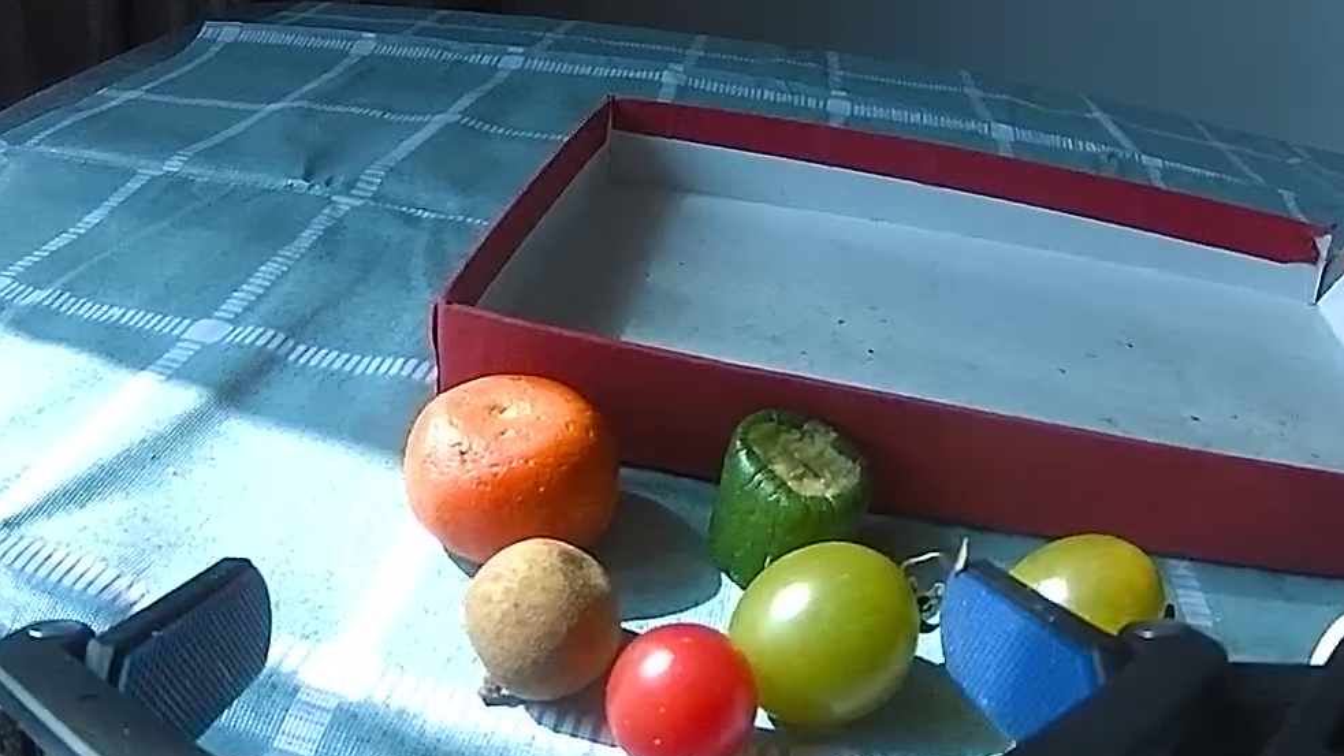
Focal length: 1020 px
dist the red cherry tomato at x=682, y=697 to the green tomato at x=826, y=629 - 1.1 in
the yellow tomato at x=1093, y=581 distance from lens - 6.9 in
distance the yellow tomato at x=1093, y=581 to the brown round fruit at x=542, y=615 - 4.1 in
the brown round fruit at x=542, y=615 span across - 1.1 in
